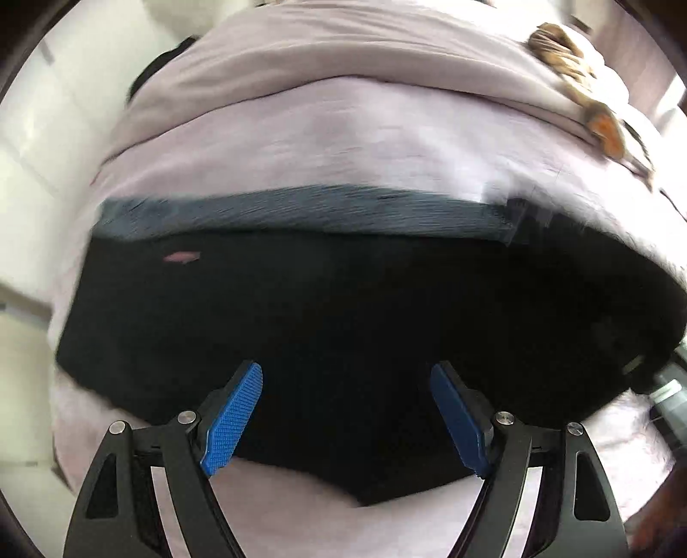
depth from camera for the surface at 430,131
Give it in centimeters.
Approximately 23.0 centimeters
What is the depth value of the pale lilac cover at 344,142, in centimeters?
Approximately 22.3 centimeters
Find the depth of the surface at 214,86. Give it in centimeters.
Approximately 23.8 centimeters
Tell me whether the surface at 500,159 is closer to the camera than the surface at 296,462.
No
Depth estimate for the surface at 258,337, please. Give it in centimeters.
Approximately 17.3 centimeters
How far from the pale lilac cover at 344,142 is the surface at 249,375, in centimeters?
Approximately 21.7 centimeters
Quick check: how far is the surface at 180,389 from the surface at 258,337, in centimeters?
Approximately 7.5 centimeters
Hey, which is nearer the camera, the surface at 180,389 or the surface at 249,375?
The surface at 249,375
